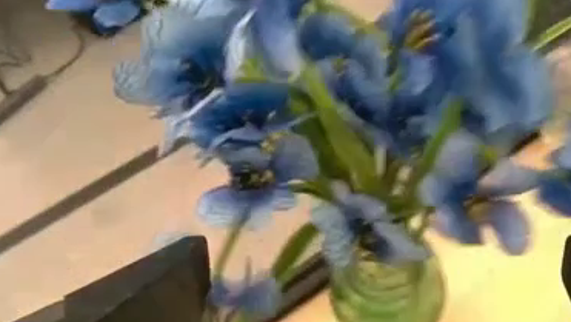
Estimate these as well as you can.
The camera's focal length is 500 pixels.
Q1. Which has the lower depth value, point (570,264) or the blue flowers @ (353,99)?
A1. Point (570,264)

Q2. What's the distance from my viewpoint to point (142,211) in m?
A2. 1.58 metres

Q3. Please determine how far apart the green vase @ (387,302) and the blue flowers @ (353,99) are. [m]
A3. 0.15 metres

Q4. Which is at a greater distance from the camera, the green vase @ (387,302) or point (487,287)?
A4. Point (487,287)

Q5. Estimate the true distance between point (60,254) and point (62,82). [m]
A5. 0.83 metres

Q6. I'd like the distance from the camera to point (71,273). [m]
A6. 1.49 metres

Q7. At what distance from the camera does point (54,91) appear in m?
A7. 2.06 metres

